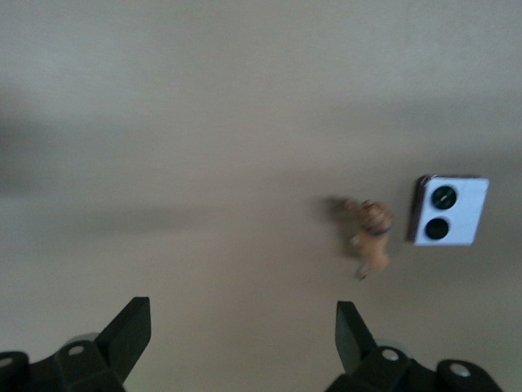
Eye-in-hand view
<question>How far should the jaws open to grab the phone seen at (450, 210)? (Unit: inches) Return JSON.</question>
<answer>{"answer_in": 3.2}</answer>
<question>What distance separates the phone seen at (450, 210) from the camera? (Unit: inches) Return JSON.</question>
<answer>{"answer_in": 14.4}</answer>
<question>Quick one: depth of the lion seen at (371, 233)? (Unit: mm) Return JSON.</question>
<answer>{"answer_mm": 320}</answer>
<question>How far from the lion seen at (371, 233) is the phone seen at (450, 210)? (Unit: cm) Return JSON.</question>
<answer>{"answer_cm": 11.9}</answer>
